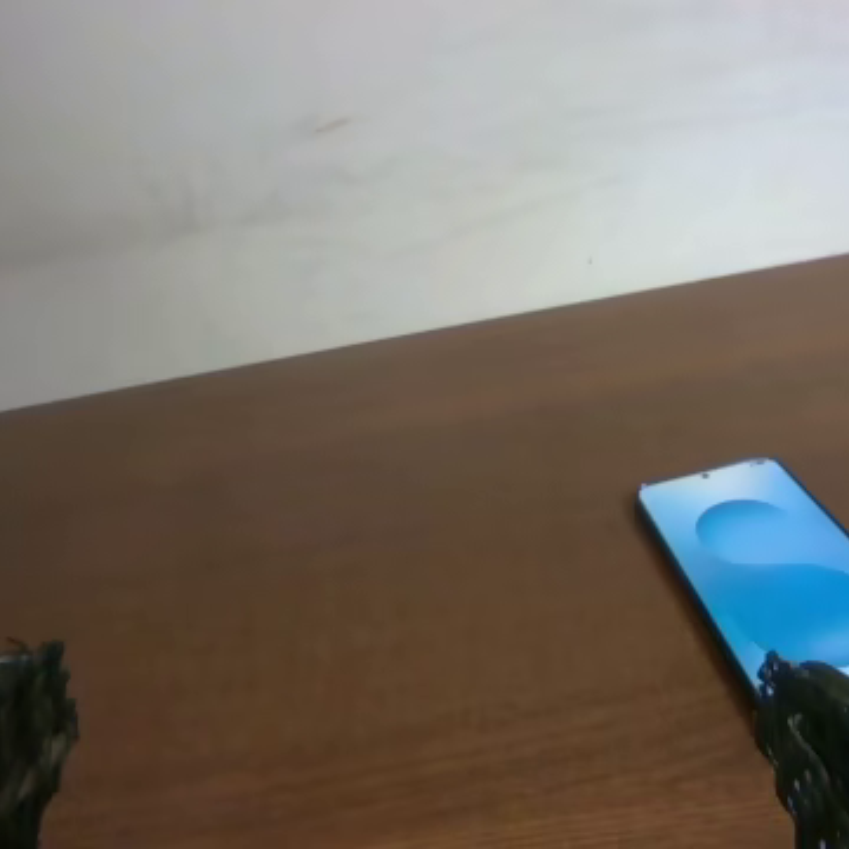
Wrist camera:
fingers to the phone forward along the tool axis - 178 millimeters
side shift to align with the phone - right 148 millimeters
